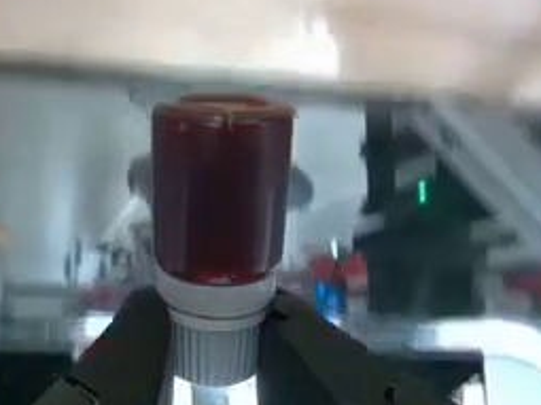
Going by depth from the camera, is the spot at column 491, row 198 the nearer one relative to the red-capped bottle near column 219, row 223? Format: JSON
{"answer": false}
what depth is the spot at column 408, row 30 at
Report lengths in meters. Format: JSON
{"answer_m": 0.199}
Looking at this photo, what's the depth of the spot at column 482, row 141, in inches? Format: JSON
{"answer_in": 10.3}
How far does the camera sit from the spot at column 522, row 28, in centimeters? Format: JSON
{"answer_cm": 20.2}
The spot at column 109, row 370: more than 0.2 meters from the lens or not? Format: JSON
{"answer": false}
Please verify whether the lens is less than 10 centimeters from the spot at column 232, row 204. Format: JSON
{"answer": true}
